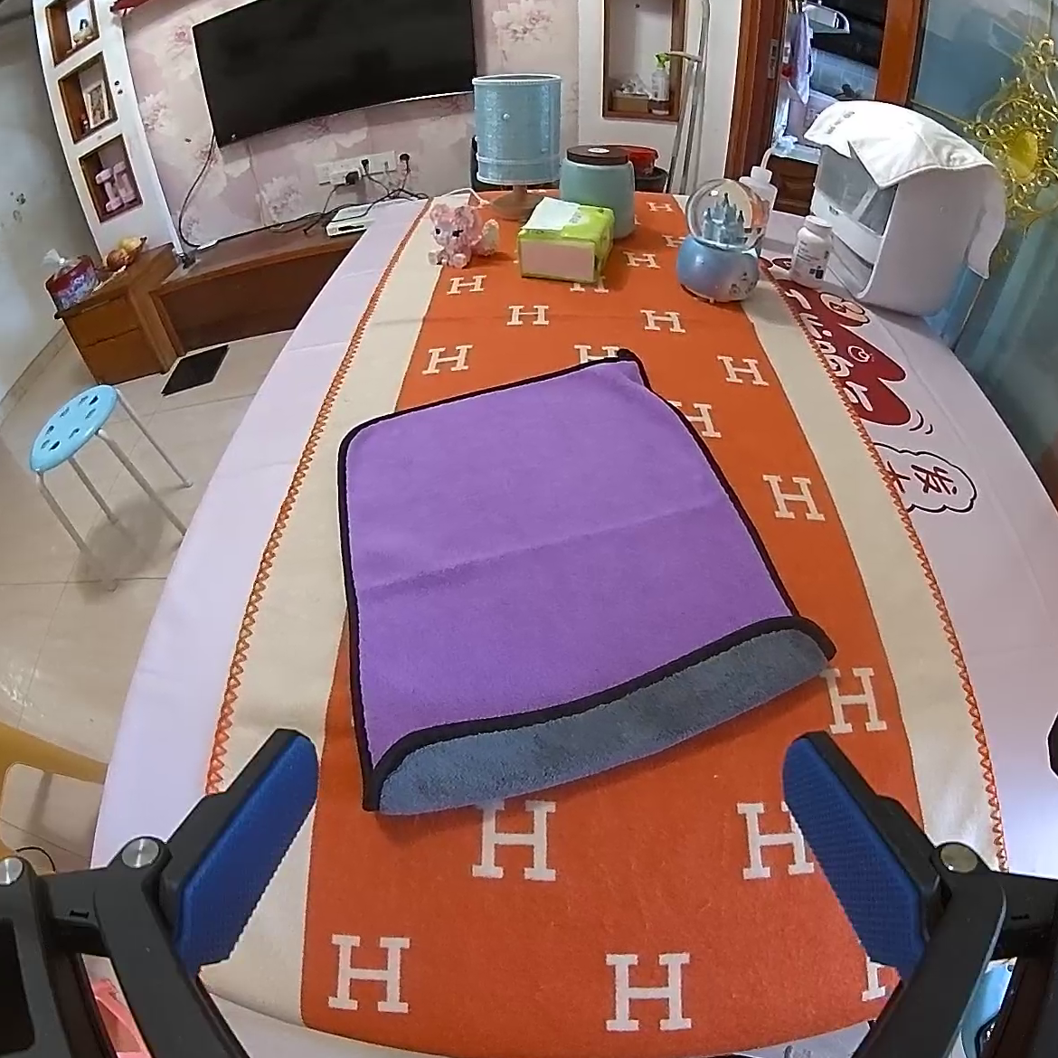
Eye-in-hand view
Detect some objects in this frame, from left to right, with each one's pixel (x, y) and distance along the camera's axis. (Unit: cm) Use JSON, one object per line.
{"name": "pink toy figurine", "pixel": [461, 233], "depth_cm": 62.4}
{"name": "light blue cylindrical container", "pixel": [518, 118], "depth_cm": 61.0}
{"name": "purple towel", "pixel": [553, 579], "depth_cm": 37.3}
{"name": "green canister", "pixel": [593, 175], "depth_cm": 60.9}
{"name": "blue snow globe", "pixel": [718, 262], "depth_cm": 55.4}
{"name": "white plastic bottle", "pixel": [814, 240], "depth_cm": 58.4}

